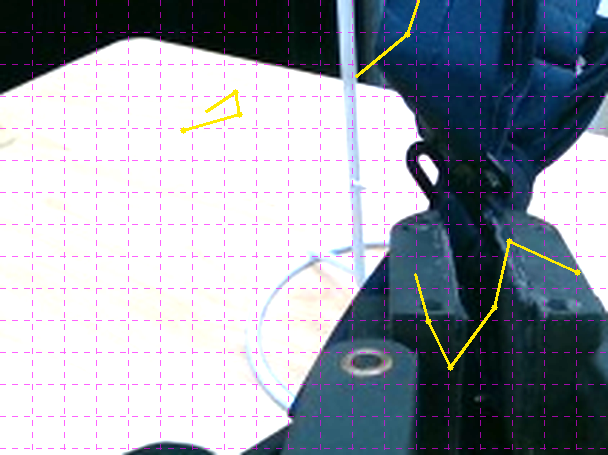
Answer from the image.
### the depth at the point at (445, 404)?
74 mm

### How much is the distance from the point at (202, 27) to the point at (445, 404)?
1432 mm

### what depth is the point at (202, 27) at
1414 mm

